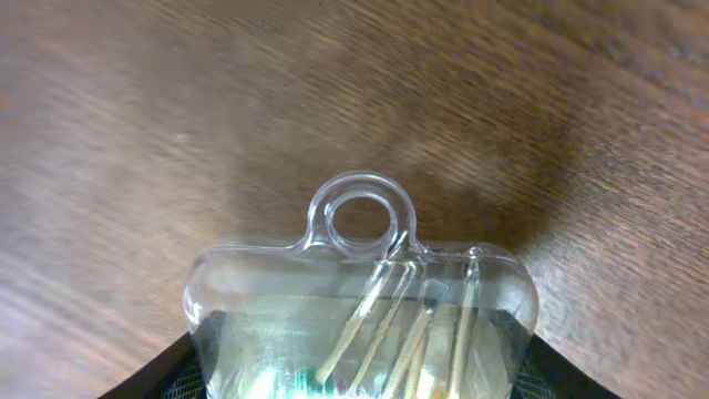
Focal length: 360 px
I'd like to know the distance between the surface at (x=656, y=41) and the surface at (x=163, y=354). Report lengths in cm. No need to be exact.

roughly 11 centimetres

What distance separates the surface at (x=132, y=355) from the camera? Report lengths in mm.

roughly 139 millimetres

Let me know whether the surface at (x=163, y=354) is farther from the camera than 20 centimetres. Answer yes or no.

no

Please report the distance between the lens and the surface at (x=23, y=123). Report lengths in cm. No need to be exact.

roughly 10 centimetres

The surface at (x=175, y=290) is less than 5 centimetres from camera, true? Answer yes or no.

no

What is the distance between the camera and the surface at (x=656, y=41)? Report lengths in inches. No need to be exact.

roughly 3 inches

